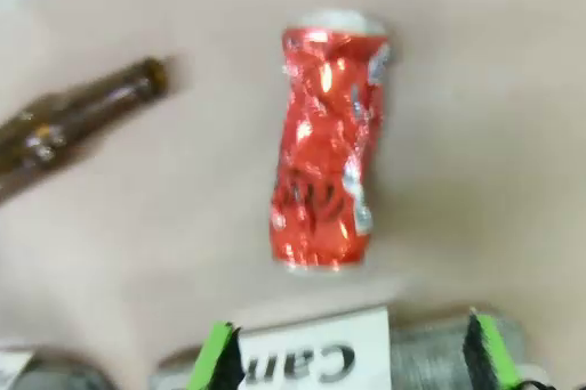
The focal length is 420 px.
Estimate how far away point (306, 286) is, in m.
0.26
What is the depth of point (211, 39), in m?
0.23
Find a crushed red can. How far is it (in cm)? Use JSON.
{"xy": [335, 50], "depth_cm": 18.0}
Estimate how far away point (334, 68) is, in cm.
18.5
